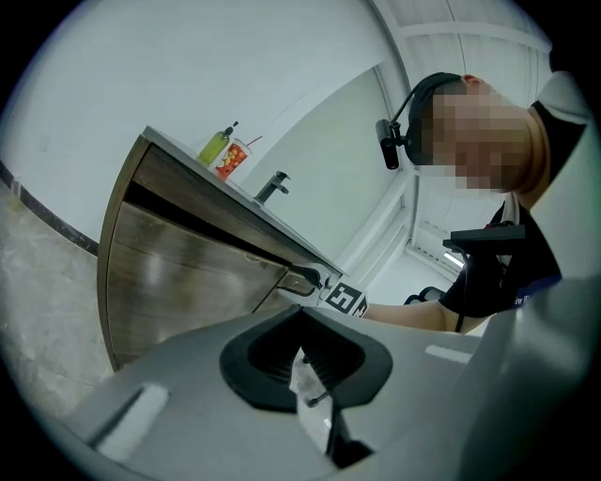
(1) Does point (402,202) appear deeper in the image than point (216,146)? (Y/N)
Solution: Y
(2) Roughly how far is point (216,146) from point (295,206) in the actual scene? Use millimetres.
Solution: Approximately 765 mm
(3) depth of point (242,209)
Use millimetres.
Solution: Approximately 207 mm
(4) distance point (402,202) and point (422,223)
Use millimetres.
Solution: Approximately 1001 mm
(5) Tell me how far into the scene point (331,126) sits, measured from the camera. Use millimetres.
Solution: Approximately 929 mm
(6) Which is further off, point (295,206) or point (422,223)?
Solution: Point (422,223)
